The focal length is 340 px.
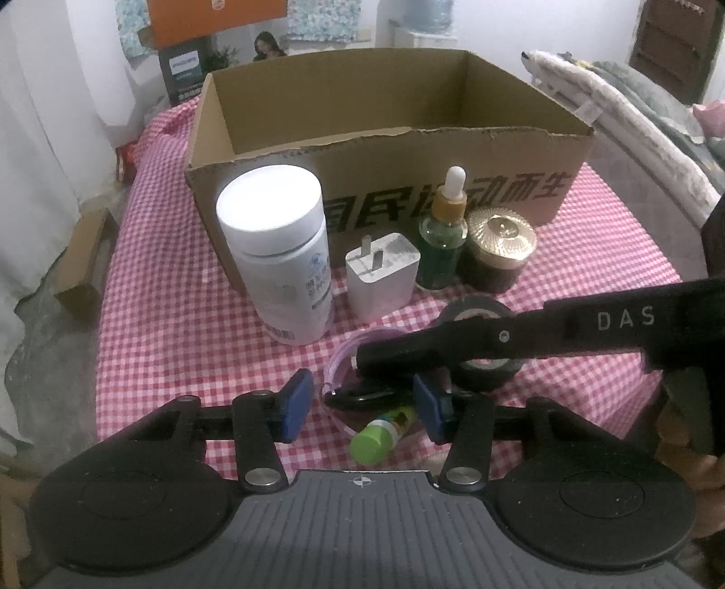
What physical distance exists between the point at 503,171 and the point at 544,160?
0.041 m

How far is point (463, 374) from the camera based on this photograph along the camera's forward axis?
198 mm

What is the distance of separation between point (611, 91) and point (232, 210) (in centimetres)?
74.3

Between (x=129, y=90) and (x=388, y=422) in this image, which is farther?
(x=129, y=90)

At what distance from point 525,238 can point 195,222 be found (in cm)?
28.5

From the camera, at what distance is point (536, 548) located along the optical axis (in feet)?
0.127

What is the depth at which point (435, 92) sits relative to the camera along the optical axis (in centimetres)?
35.8

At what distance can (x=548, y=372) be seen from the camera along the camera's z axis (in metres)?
0.211

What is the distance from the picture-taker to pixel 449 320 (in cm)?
21.8

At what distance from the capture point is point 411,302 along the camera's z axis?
9.58 inches

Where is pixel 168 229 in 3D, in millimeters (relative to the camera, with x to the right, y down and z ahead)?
(-190, -68, 285)

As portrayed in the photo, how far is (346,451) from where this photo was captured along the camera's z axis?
0.183 m

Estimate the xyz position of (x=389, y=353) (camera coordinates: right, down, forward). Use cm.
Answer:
(1.3, 2.8, 17.9)

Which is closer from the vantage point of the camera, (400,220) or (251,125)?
(400,220)

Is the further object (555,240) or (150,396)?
(555,240)

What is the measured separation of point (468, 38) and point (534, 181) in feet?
6.422

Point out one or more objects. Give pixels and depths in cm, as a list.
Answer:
- brown corrugated cardboard box (390, 153): 18.3 cm
- red-checked cloth (172, 316): 23.0 cm
- purple bowl (349, 351): 19.5 cm
- white plastic bottle (281, 253): 15.2 cm

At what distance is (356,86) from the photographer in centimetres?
32.9
